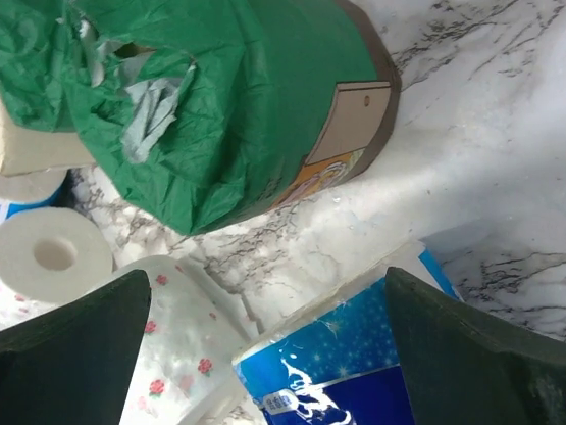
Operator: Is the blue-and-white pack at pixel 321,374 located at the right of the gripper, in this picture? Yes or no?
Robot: Yes
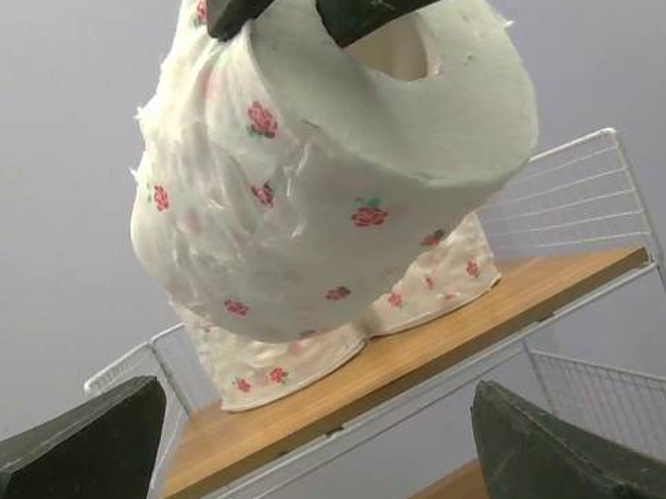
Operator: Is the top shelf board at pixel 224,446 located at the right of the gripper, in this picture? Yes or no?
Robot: No
